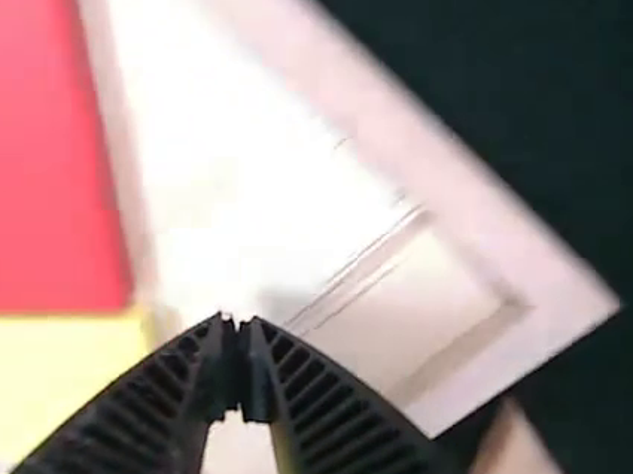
| pixel (595, 465) z distance from camera (centimetres) | 15 |
| depth of pixel (600, 122) (centimetres) | 11 |
| pixel (115, 36) vs pixel (404, 371) nearer camera | pixel (115, 36) |
| pixel (426, 225) depth estimate (centimetres) | 12 |
| viewer distance to pixel (201, 280) (centimetres) | 13 |
| pixel (566, 409) depth value (centimetres) | 14 |
| distance from pixel (426, 225) to pixel (600, 122) (centimetres) | 3 |
